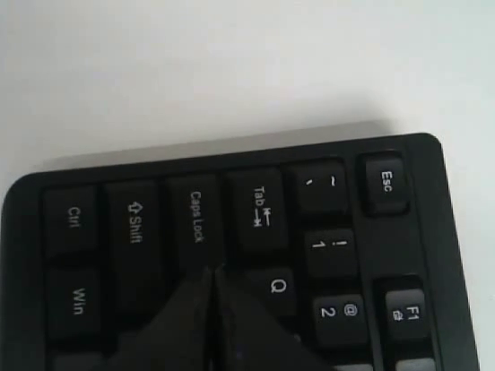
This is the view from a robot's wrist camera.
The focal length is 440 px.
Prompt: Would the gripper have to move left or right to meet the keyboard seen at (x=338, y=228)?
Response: right

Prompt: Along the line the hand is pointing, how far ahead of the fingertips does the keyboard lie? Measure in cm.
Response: 1.8 cm

